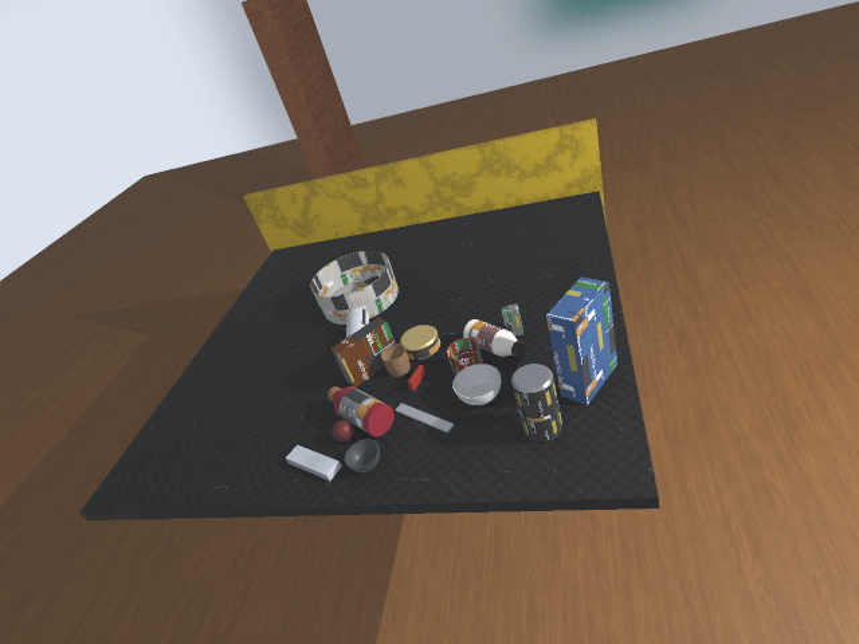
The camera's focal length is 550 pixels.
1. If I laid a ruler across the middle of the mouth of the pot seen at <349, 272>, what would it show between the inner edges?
approximately 20.8 centimeters
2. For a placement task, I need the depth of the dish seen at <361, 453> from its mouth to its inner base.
approximately 2.4 centimeters
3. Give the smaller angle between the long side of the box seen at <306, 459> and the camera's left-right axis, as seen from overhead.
approximately 33°
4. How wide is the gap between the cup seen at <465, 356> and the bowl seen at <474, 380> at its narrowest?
approximately 0.8 centimeters
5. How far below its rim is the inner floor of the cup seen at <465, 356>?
approximately 5.1 centimeters
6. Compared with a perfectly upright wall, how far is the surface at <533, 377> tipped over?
approximately 90°
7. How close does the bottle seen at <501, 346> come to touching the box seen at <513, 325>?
approximately 1.4 centimeters
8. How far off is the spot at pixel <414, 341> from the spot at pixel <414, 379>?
approximately 10.8 centimeters
